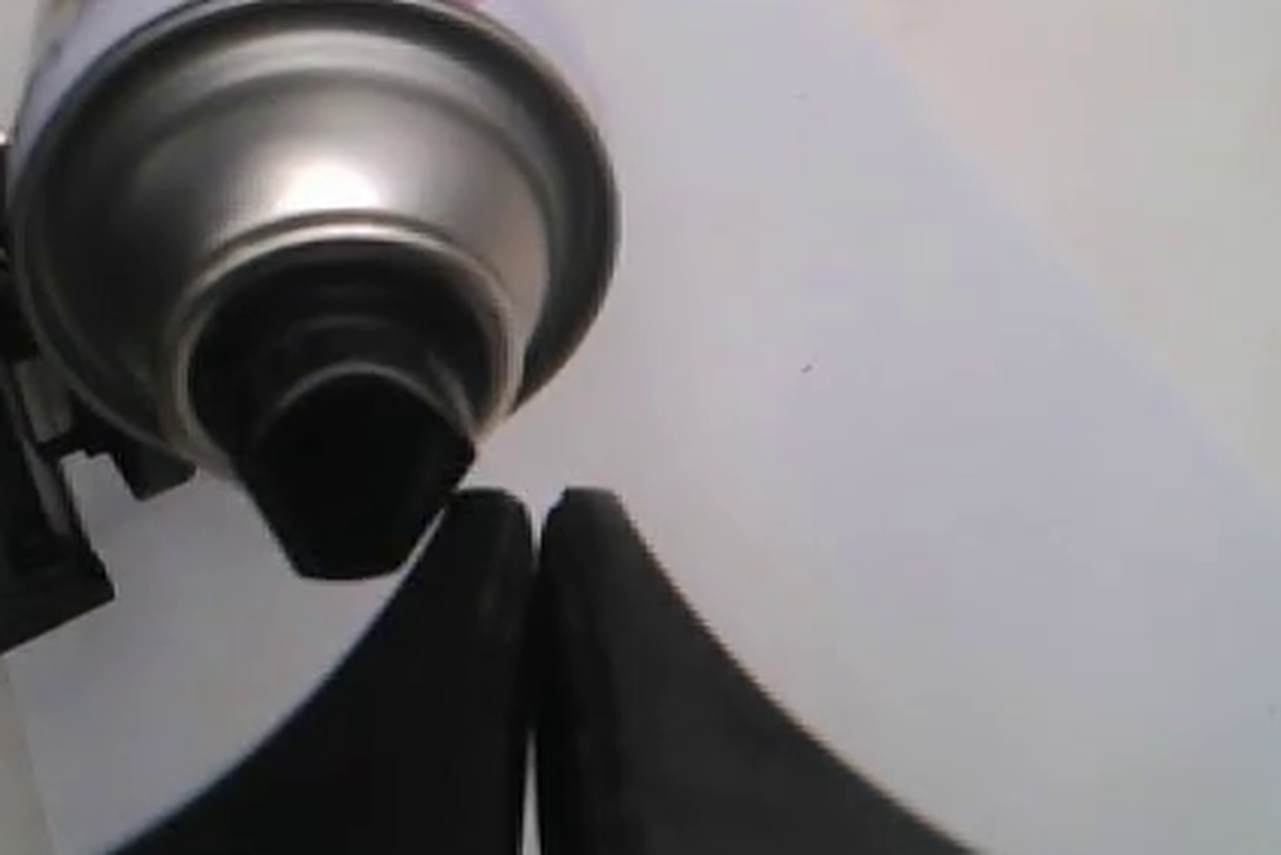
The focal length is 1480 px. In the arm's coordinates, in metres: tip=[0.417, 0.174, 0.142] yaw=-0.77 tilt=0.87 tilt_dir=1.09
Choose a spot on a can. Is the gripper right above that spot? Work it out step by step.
Can: pixel (303, 22)
Going straight down, the gripper lands at: (789, 852)
Offset right in the picture ~ -0.017 m
Offset up in the picture ~ 0.056 m
Picture right, in the arm's axes = (cos(yaw), sin(yaw)) = (cos(-0.77), sin(-0.77)) = (0.718, -0.696)
Picture up, in the arm's axes = (-sin(yaw), cos(yaw)) = (0.696, 0.718)
Move = offset right * picture right + offset up * picture up = -0.017 * (0.718, -0.696) + 0.056 * (0.696, 0.718) = (0.027, 0.052) m
Target = tip + move = (0.417, 0.174) + (0.027, 0.052) = (0.444, 0.226) m
Length of the move = sqrt(0.027**2 + 0.052**2) = 0.059 m
Lined up (within 0.02 m)? 0.059 >= 0.02, so no
